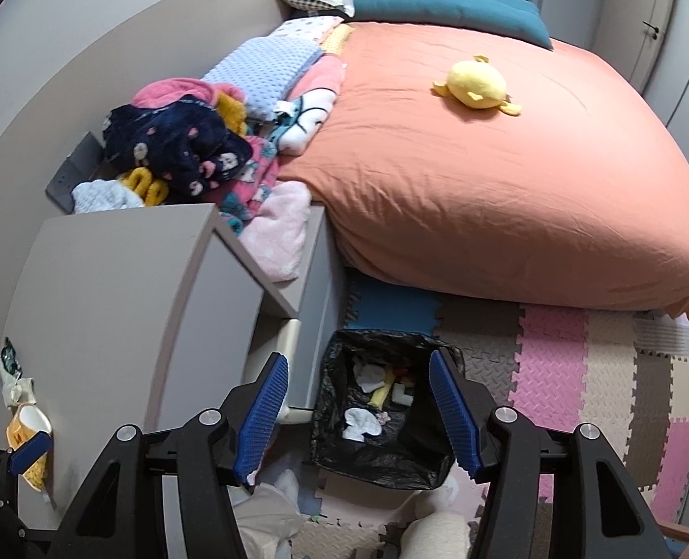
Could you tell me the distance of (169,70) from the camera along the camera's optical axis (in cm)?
61.5

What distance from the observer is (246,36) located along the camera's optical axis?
0.91m

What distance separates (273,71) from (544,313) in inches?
45.31

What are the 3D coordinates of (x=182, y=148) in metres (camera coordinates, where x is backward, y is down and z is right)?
(-0.425, -0.221, -0.276)

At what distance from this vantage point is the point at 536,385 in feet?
2.61

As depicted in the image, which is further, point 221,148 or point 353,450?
point 353,450

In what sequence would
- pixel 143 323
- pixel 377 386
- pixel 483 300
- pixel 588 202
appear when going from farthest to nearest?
pixel 483 300 > pixel 377 386 > pixel 588 202 > pixel 143 323

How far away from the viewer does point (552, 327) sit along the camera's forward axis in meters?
0.87

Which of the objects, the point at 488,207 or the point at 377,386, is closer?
the point at 488,207

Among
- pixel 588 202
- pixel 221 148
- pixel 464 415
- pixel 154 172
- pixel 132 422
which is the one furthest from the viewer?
pixel 588 202

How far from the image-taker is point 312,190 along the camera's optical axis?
2.180ft

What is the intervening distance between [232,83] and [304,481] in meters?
1.16

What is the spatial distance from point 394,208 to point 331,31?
1010mm

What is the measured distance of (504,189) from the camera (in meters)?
0.60

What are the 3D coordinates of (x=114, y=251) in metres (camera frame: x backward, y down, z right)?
(-0.284, -0.034, -0.276)

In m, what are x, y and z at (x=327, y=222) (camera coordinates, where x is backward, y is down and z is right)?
(-0.724, -0.137, -0.041)

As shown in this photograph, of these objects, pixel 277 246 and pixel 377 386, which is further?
pixel 377 386

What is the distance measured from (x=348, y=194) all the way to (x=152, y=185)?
1.367 ft

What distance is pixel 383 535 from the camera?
2.204 ft

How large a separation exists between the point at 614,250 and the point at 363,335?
71.9 centimetres

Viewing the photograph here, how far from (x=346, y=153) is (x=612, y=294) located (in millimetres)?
937

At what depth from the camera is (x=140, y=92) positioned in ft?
1.45

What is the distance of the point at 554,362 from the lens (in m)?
0.82
